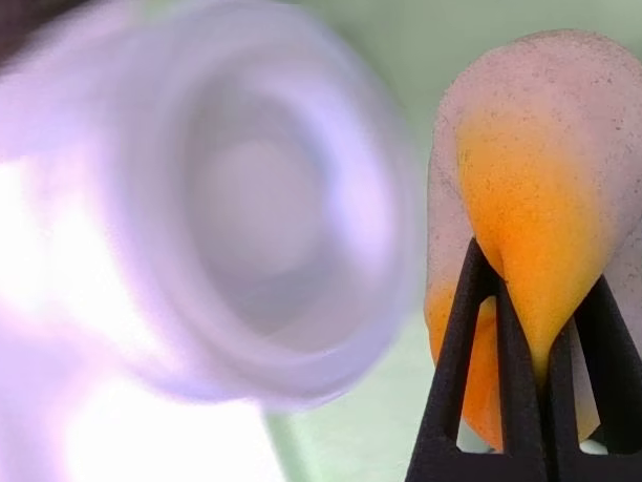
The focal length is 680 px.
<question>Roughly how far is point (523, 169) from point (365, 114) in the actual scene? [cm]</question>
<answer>11.1 cm</answer>
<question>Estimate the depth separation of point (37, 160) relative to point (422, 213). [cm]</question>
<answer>14.7 cm</answer>
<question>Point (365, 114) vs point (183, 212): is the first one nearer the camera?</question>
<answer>no</answer>
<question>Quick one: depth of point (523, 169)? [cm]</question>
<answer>9.7 cm</answer>
